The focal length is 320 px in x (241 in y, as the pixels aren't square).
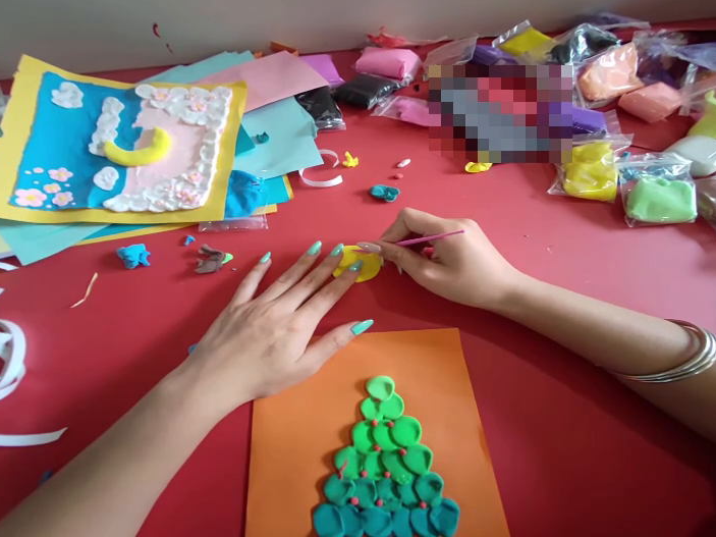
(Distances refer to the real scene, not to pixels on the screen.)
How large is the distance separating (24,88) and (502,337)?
0.504m

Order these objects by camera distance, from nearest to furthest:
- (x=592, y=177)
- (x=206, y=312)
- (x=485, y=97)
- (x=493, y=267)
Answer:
(x=493, y=267), (x=206, y=312), (x=592, y=177), (x=485, y=97)

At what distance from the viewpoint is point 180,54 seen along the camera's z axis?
37.9 cm

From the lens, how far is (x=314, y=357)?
0.713 ft

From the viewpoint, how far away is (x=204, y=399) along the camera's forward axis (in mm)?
192

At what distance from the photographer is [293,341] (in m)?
0.215

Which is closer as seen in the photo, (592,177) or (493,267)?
(493,267)

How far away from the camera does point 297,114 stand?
0.332 m

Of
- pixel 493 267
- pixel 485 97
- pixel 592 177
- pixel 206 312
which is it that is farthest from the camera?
pixel 485 97

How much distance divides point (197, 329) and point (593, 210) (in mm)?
356

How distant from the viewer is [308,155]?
1.016 ft

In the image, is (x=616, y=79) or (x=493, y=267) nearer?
(x=493, y=267)

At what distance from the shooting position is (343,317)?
243mm

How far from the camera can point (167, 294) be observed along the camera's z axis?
0.263m

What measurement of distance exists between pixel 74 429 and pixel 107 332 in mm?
84

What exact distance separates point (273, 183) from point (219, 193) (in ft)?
0.170

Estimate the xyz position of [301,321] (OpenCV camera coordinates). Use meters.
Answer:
(-0.039, 0.048, 0.223)

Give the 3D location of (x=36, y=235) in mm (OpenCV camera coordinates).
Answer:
(-302, -41, 295)

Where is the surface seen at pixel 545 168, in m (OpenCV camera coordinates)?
(0.176, -0.126, 0.305)

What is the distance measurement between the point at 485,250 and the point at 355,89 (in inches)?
11.59

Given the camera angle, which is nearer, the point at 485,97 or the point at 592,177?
the point at 592,177

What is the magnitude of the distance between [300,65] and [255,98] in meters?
0.082

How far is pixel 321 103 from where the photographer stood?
13.28 inches
